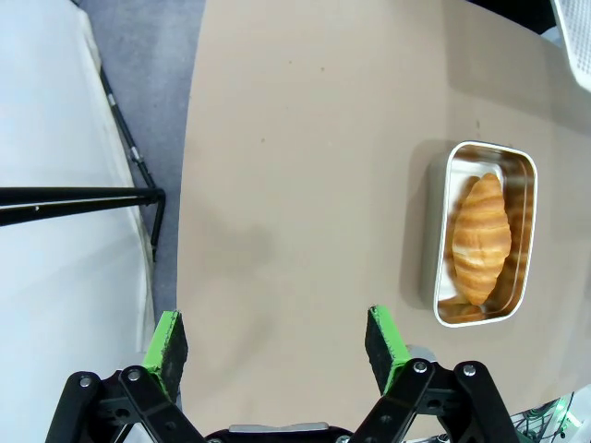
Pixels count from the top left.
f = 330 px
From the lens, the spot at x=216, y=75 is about 12.1 inches away.
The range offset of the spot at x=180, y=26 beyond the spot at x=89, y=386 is 38.4 inches.
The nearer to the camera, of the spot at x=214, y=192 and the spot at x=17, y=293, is the spot at x=214, y=192.
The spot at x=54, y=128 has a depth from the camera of 29.1 inches.
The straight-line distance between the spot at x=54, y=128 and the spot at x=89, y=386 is 37.6 inches.
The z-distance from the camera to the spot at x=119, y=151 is 42.2 inches.
